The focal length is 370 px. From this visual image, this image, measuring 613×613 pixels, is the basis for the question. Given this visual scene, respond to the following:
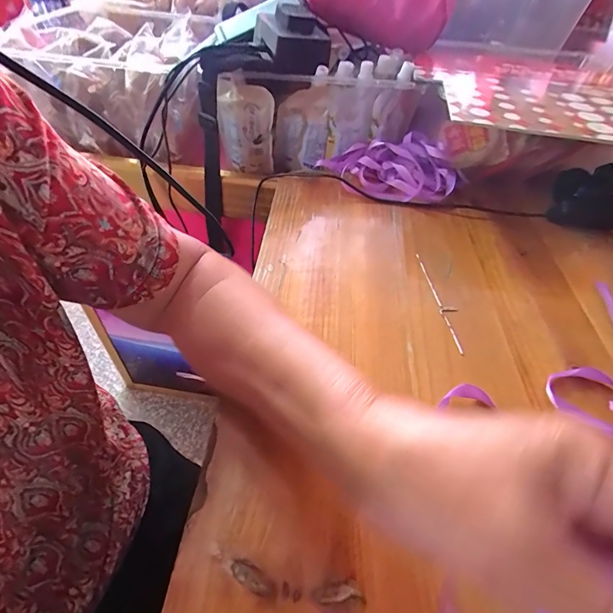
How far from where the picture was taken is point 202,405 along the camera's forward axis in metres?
1.04

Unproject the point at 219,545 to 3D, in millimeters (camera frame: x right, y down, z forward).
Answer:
(-49, 133, 200)

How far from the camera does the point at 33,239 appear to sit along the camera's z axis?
18.0cm

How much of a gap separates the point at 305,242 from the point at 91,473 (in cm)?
28.8

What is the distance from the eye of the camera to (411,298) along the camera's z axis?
33.6 centimetres

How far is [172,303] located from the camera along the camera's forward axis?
0.25m

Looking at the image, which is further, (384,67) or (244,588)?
(384,67)

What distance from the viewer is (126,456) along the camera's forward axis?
0.37 meters

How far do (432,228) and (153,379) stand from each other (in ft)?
2.88

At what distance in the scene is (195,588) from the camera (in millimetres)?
186

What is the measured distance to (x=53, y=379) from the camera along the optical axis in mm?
242

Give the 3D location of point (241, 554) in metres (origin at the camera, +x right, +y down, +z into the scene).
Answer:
(-0.036, 0.136, 0.197)

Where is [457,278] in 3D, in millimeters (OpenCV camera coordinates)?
(153, -28, 380)

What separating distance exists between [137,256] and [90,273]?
0.03 meters

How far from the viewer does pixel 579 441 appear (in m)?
0.12

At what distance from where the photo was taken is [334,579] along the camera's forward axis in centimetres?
19.0

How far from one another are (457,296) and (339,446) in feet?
0.87

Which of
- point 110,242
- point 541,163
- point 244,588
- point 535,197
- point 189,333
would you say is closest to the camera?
point 244,588

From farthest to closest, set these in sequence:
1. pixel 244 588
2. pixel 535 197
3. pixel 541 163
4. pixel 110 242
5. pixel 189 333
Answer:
pixel 541 163
pixel 535 197
pixel 189 333
pixel 110 242
pixel 244 588

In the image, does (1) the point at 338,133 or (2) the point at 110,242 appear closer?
(2) the point at 110,242

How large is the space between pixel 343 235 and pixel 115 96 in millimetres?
408

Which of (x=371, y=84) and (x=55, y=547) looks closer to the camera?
(x=55, y=547)
